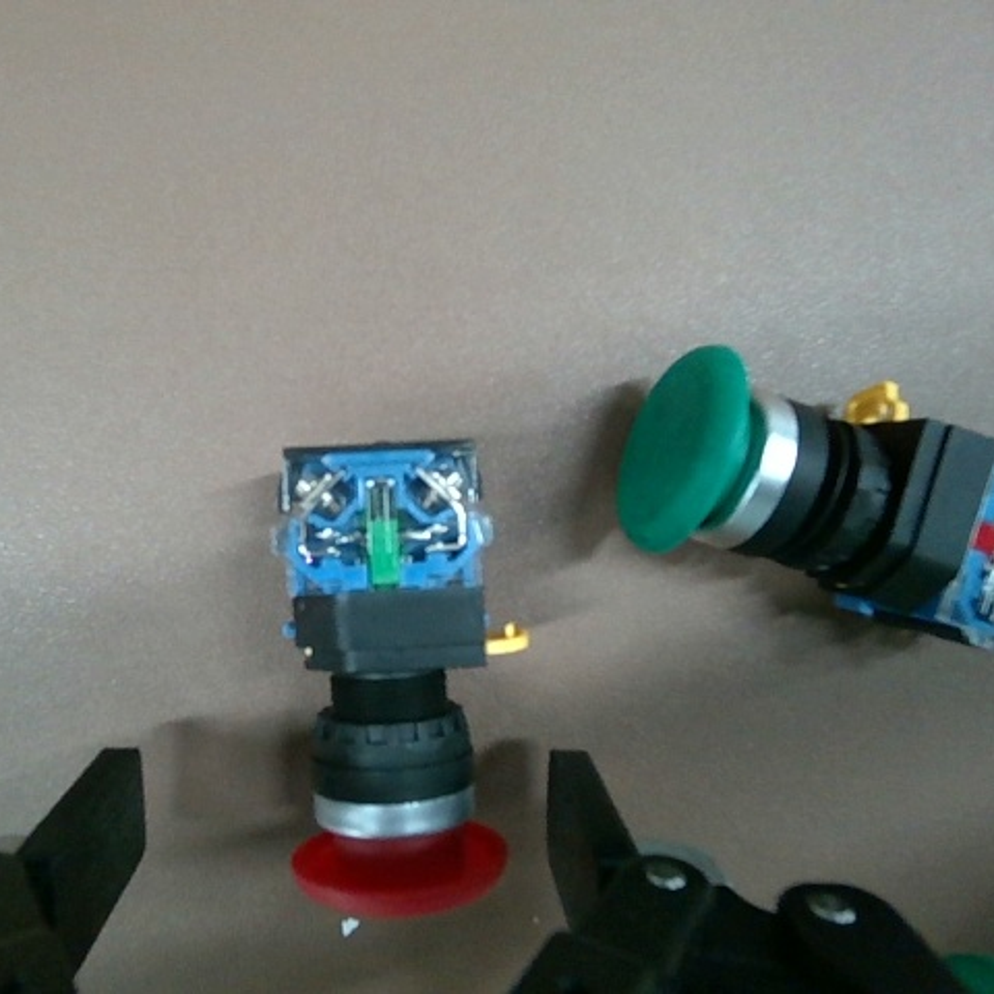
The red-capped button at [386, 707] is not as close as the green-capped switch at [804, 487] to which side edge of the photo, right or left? Right.
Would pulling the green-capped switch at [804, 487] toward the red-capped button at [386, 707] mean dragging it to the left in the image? Yes.
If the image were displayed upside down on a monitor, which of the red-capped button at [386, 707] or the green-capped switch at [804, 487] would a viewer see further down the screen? The green-capped switch.
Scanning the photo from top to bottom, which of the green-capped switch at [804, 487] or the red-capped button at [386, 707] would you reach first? The green-capped switch.
